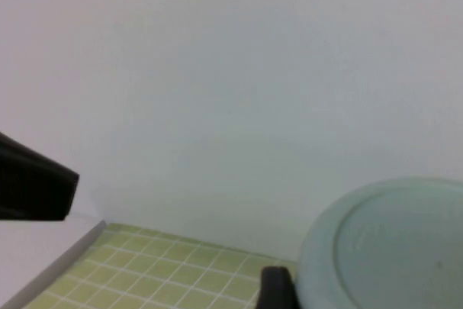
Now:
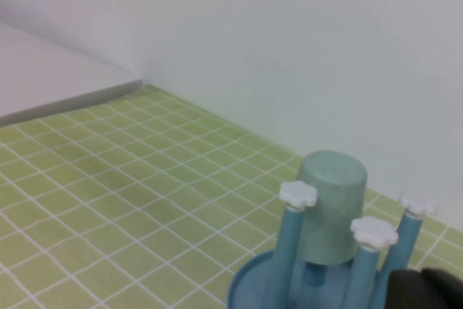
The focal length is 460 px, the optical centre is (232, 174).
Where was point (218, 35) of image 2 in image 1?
[148, 164]
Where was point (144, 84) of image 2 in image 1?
[107, 223]
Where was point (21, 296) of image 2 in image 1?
out of view
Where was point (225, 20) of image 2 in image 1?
[147, 148]
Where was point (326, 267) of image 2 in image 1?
out of view
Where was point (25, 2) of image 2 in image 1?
out of view
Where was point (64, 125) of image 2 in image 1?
out of view
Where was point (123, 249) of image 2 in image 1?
out of view
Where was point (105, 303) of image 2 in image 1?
out of view
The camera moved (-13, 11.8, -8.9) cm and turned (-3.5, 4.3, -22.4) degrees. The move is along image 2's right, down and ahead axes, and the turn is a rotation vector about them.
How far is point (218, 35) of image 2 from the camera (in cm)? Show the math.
Match in image 1: (148, 164)
Lens distortion: small
With the camera's turn undone = (148, 164) rotated by (3.5, -4.3, 22.4) degrees = (128, 97)
Parallax in x = 128 − 218 = -90 px
Pixels from centre = 128 − 232 = -104 px
Depth = (focal length × move right − pixels from centre × move ahead) ÷ parallax = (460 × (-13) − (-104) × (-8.9)) ÷ (-90) = (-5980 − 925.6) ÷ (-90) = -6905.6 ÷ (-90) = 76.7 cm
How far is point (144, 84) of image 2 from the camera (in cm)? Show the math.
Match in image 1: (107, 223)
Lens distortion: small
With the camera's turn undone = (107, 223) rotated by (3.5, -4.3, 22.4) degrees = (66, 137)
Parallax in x = 66 − 144 = -78 px
Pixels from centre = 66 − 232 = -166 px
Depth = (focal length × move right − pixels from centre × move ahead) ÷ parallax = (460 × (-13) − (-166) × (-8.9)) ÷ (-78) = (-5980 − 1477.4) ÷ (-78) = -7457.4 ÷ (-78) = 95.6 cm
